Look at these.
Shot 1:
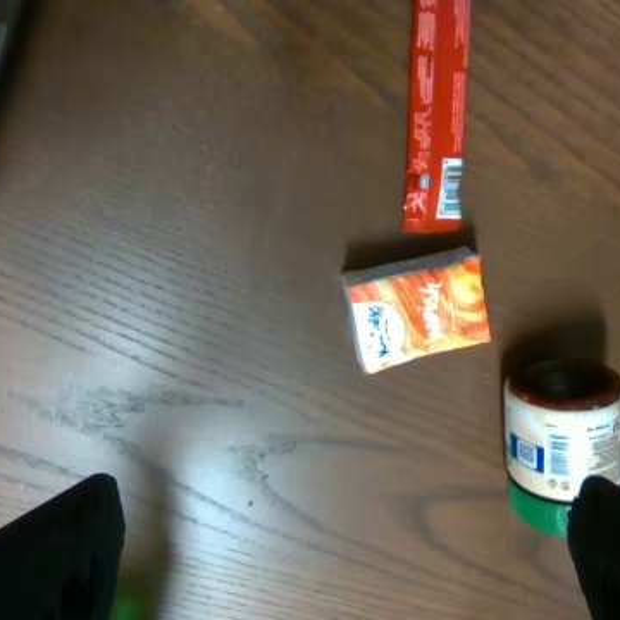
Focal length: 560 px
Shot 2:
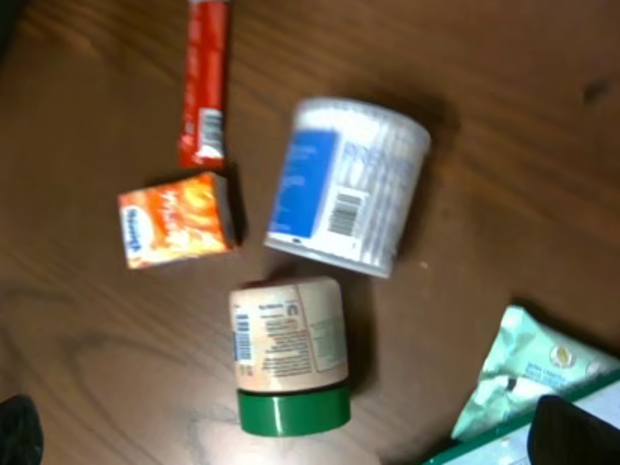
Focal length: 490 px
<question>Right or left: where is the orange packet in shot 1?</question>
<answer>right</answer>
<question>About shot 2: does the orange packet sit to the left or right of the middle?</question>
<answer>left</answer>
